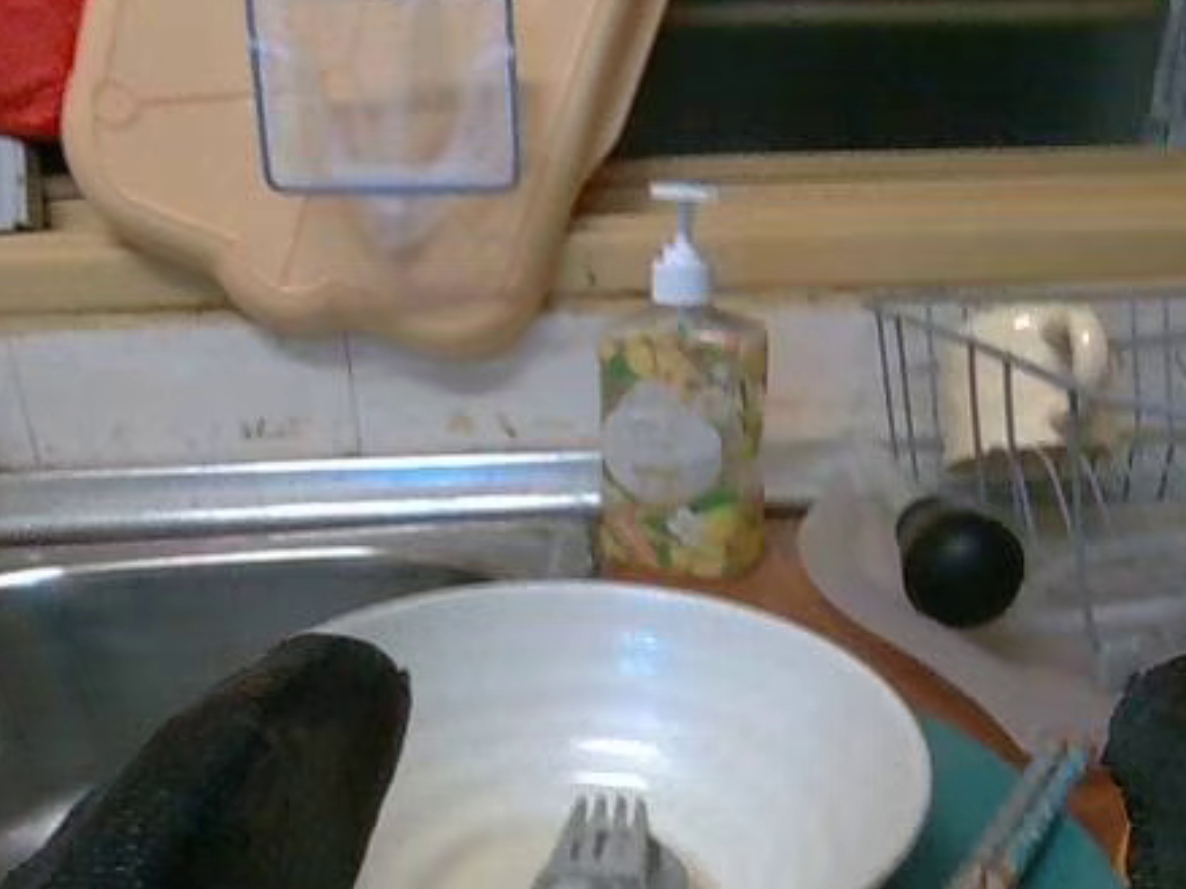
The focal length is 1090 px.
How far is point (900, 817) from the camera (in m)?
0.232
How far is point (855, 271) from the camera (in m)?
0.627
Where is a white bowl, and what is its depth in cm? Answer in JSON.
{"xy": [776, 763], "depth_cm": 28.7}
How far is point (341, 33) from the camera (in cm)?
53.0
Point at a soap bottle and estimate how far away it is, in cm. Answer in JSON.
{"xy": [682, 366], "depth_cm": 50.3}
